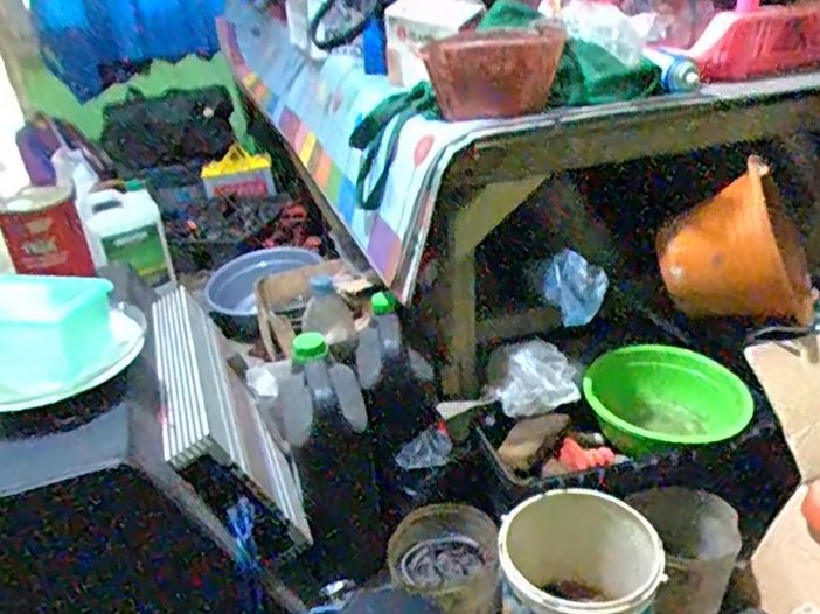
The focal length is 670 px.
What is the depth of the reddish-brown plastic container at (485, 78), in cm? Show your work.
Edge pixels: (420, 53), (566, 42)
Real size ≈ 20.4 cm
Size in the image = √((566 − 420)² + (53 − 42)²) = 146 px
Distance = focal length × real size ÷ size in the image = 670 × 20.4 ÷ 146 = 93.6 cm
